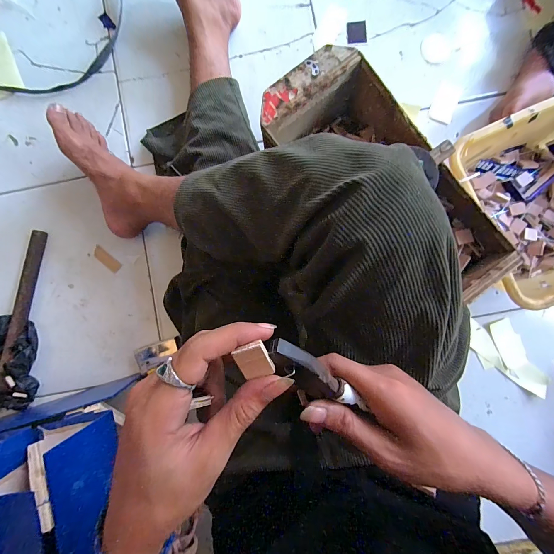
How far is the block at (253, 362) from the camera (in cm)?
18.2
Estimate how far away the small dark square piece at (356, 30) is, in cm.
55.7
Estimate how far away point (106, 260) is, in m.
0.562
